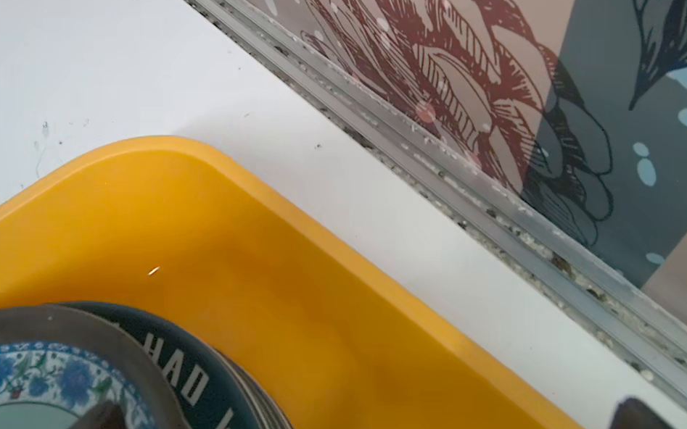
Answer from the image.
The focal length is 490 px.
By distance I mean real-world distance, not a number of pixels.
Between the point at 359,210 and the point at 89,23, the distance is 0.282 m.
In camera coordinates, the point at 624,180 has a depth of 0.247 m.
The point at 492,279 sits 0.250 m from the camera.
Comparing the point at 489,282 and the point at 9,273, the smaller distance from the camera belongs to the point at 9,273.
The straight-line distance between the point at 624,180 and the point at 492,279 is 0.085 m.
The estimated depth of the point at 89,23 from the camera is 0.391 m.
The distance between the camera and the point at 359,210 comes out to 0.276 m.
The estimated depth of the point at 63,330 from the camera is 0.176 m.
